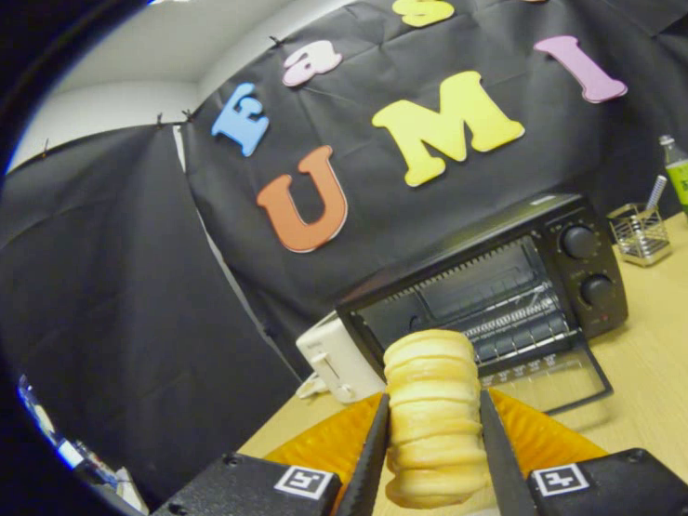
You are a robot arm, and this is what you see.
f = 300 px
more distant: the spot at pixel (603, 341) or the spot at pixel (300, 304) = The spot at pixel (300, 304)
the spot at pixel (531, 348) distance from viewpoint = 28.0 cm
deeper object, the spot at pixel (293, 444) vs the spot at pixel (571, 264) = The spot at pixel (571, 264)
